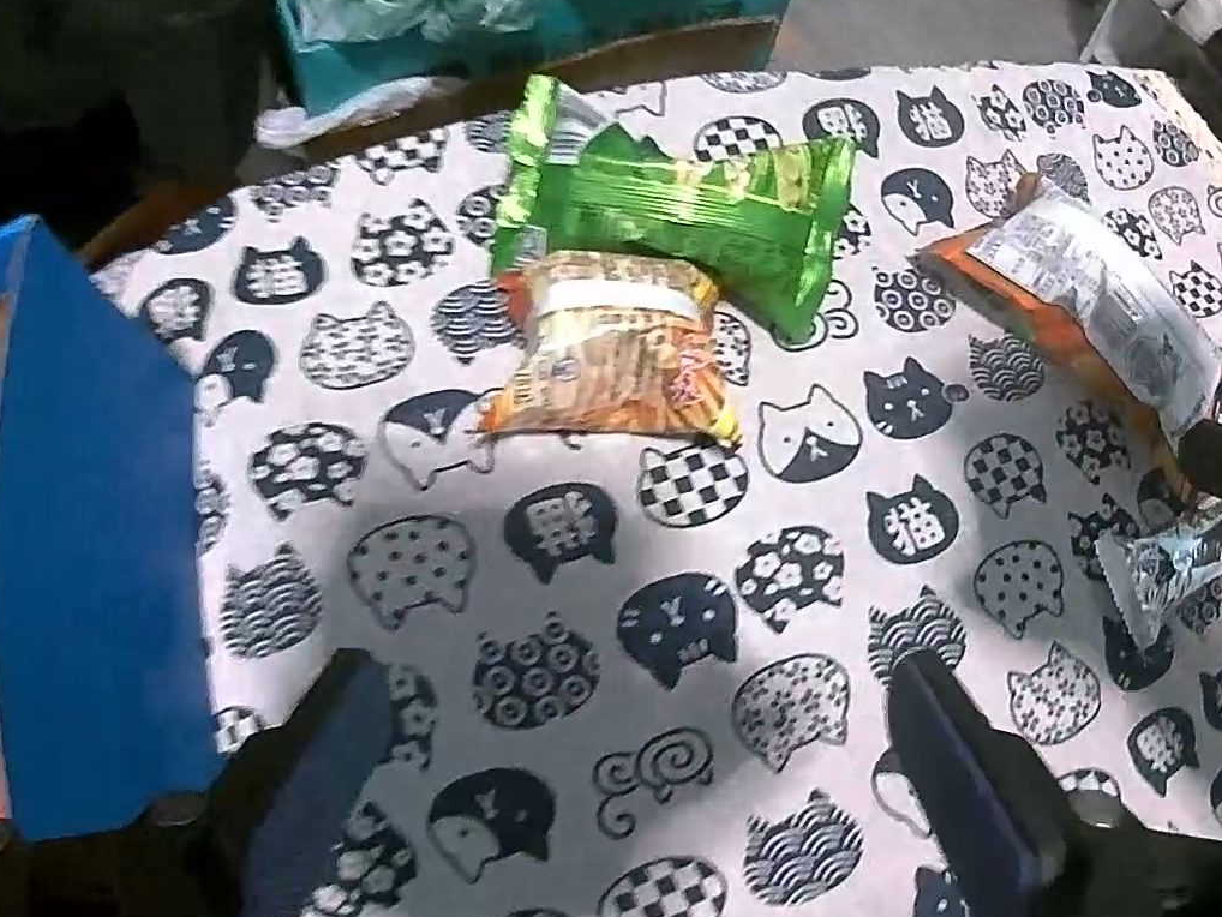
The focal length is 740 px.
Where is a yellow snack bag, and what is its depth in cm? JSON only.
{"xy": [622, 354], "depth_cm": 23.1}
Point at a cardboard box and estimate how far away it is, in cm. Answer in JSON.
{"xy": [95, 706], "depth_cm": 13.9}
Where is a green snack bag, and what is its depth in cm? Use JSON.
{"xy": [755, 219], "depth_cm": 24.5}
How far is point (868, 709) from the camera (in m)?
0.235
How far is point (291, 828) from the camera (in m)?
0.074
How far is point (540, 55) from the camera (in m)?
0.402
